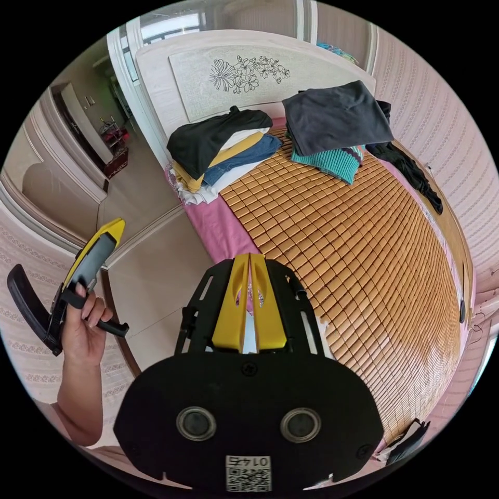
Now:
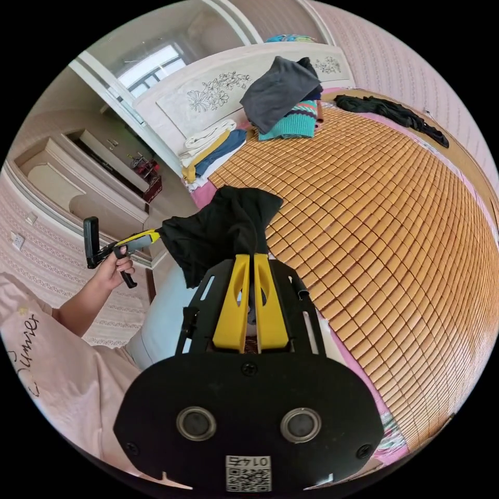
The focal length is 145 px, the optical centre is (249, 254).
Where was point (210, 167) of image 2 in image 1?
[224, 177]
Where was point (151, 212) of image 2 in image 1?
[110, 192]
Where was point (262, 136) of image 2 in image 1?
[296, 157]
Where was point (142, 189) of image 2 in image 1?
[105, 161]
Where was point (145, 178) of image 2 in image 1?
[110, 147]
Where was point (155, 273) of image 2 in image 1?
[111, 275]
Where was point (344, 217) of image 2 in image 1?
[373, 300]
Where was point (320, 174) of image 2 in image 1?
[360, 244]
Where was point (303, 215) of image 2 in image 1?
[345, 296]
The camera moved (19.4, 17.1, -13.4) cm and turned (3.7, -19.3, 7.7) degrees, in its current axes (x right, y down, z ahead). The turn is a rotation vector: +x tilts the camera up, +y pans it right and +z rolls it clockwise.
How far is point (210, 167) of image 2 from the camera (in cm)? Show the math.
Same point in image 1: (224, 177)
Lens distortion: too large to triangulate
Depth ≈ 53.1 cm
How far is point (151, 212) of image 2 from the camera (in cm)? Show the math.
Same point in image 1: (110, 192)
Lens distortion: too large to triangulate
Depth ≈ 176.8 cm
